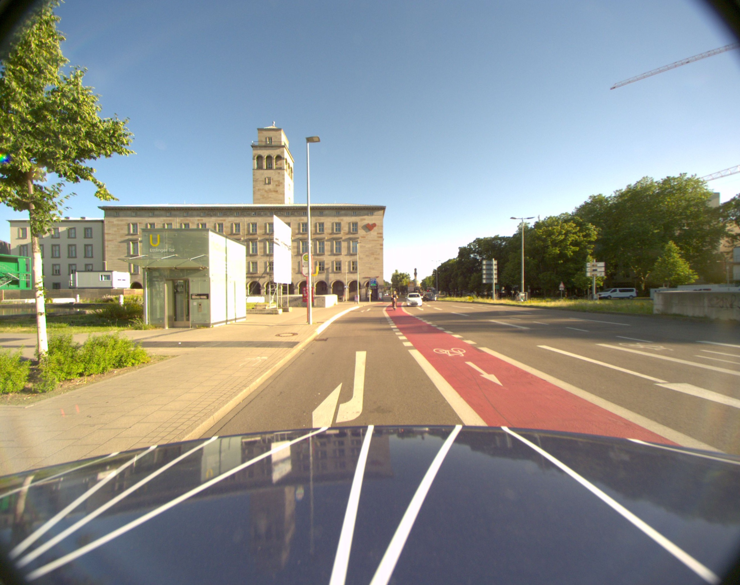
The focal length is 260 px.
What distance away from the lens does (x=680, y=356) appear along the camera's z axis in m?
5.97

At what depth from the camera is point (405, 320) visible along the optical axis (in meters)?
14.9

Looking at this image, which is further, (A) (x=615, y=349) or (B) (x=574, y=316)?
(B) (x=574, y=316)

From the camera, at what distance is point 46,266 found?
57.9 metres

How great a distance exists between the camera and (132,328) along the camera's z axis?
38.2 feet

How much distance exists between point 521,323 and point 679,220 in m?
68.4

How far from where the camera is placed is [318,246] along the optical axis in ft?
182

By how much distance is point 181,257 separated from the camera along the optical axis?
432 inches

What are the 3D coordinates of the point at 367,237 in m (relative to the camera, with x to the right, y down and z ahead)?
(-0.79, -12.46, 55.67)

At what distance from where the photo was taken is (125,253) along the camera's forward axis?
5478 cm

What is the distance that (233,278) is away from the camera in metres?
13.0

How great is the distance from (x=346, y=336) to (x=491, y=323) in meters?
7.32

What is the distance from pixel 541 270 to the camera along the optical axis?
5801 centimetres

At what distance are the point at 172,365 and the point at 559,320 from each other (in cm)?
1543

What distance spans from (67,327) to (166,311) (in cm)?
450

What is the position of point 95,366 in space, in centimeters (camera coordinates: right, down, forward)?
(-498, 128, 469)

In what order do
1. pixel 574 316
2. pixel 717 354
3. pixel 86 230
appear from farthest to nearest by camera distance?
pixel 86 230 → pixel 574 316 → pixel 717 354

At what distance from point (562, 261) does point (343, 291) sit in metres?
49.9

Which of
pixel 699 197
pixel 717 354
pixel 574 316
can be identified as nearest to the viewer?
pixel 717 354

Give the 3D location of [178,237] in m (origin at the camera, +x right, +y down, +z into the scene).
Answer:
(-8.12, -2.44, 10.94)

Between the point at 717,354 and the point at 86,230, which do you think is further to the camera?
the point at 86,230

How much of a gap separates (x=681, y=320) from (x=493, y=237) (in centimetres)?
6706

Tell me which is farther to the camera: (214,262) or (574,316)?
(574,316)
